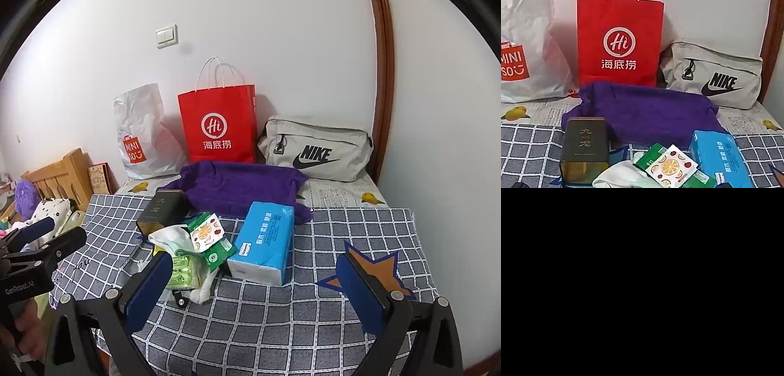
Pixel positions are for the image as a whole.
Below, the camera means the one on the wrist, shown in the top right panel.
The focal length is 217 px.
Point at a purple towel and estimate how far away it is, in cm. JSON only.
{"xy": [648, 112], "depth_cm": 55.3}
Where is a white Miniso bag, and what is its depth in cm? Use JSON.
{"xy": [517, 47], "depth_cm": 44.5}
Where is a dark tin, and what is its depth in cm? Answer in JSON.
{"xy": [584, 154], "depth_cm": 33.8}
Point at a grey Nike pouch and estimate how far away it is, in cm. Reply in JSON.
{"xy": [715, 75], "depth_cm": 58.5}
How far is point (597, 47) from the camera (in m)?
0.560
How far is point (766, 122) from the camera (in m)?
0.577
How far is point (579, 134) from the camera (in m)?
0.377
